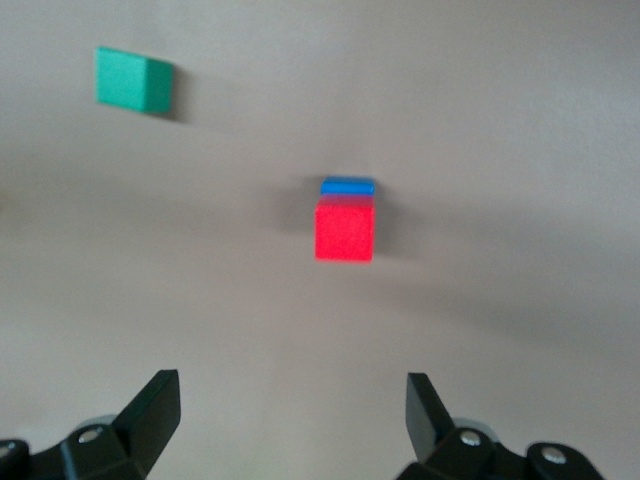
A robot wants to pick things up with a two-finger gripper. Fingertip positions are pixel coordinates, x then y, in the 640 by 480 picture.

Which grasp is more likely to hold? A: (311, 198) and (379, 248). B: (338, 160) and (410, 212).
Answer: A

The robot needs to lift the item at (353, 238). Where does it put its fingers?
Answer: [[307, 219], [385, 221]]

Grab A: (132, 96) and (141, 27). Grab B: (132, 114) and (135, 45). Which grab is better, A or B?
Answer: B

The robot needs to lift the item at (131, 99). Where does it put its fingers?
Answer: [[139, 45], [140, 117]]

